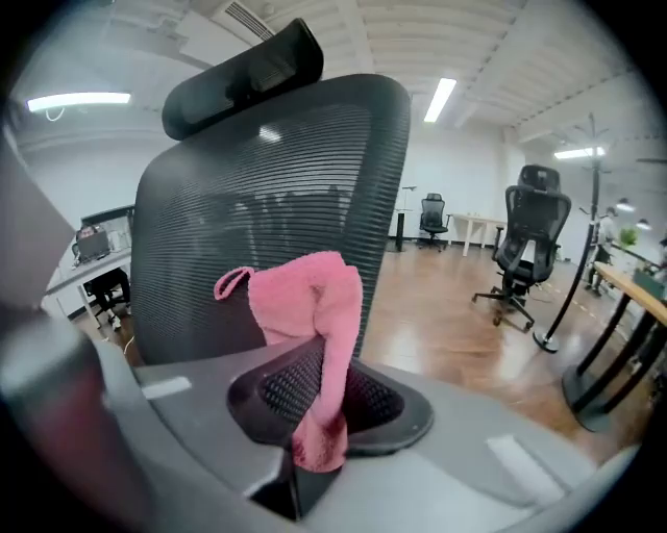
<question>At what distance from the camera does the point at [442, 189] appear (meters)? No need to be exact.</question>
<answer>2.65 meters.</answer>
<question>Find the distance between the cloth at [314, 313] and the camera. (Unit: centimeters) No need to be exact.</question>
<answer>10 centimeters.</answer>
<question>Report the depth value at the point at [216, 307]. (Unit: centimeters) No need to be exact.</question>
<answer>12 centimeters.</answer>
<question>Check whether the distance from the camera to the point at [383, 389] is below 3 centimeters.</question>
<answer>Nope.</answer>
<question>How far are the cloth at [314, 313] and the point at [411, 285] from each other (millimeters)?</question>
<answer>1682 millimeters.</answer>
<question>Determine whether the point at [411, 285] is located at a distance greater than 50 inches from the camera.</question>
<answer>Yep.</answer>
